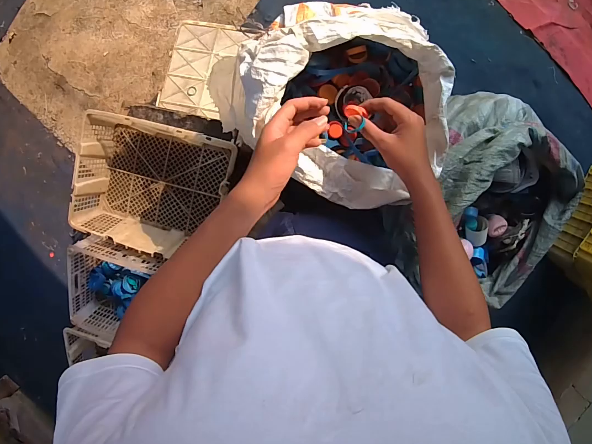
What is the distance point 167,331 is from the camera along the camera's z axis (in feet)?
1.204

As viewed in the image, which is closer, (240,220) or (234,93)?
(240,220)

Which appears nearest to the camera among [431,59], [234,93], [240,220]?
[240,220]

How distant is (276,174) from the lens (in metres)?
0.377

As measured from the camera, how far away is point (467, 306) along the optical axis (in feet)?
1.290

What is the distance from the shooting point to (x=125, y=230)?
931 mm

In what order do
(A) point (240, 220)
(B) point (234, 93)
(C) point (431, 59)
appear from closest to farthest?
(A) point (240, 220) < (C) point (431, 59) < (B) point (234, 93)

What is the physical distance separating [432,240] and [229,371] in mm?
321

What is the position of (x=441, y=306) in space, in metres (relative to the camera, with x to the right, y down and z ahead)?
(0.191, 0.115, 0.411)

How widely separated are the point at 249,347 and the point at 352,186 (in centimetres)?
36.4

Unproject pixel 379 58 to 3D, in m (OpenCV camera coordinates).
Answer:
(0.161, -0.304, 0.573)

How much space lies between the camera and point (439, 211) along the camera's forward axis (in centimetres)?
43.0

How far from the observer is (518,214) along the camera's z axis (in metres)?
0.788

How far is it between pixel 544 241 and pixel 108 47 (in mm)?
1865

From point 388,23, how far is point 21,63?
1876 millimetres

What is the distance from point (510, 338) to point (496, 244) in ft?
1.904

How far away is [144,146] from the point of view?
0.961 metres

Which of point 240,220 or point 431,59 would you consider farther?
point 431,59

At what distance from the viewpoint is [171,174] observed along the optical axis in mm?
981

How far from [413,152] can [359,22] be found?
21.6 cm

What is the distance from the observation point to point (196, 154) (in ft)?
3.149

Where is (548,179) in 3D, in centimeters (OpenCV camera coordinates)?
(66.5, -9.3, 70.2)
